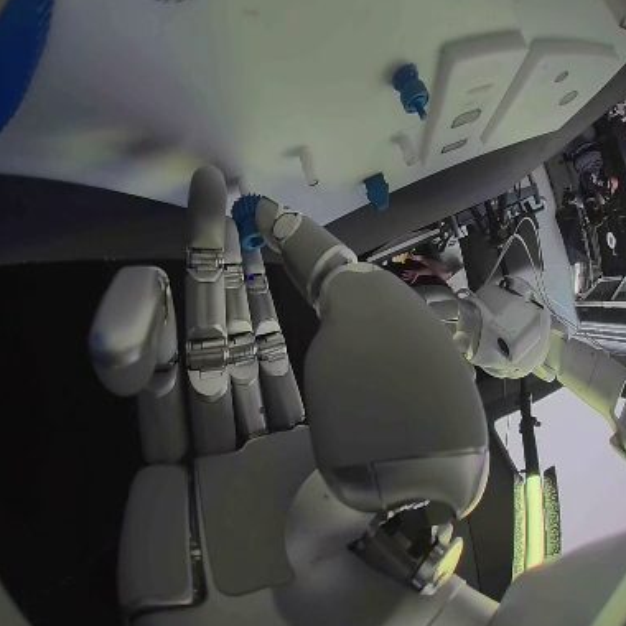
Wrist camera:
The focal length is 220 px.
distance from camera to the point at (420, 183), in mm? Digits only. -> 238
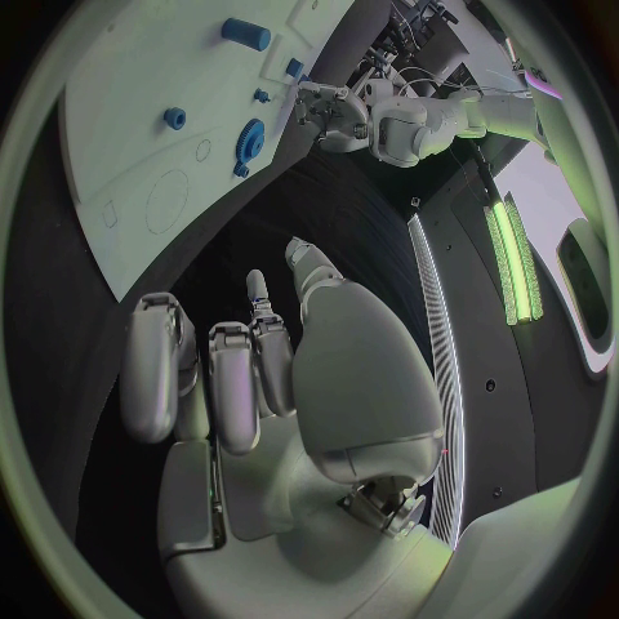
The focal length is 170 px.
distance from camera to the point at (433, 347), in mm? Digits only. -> 1210
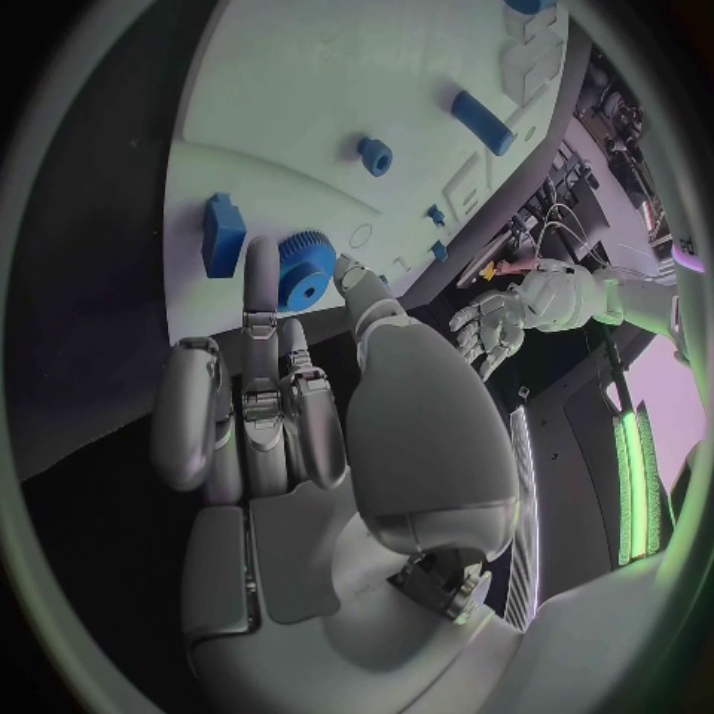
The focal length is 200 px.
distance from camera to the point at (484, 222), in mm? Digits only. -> 345
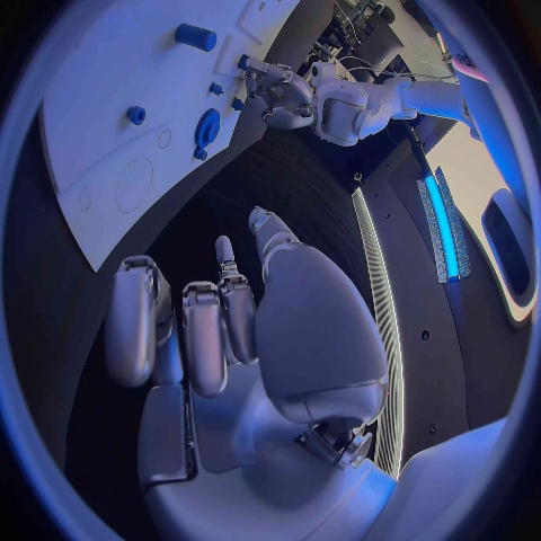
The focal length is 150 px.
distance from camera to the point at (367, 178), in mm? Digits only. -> 1999
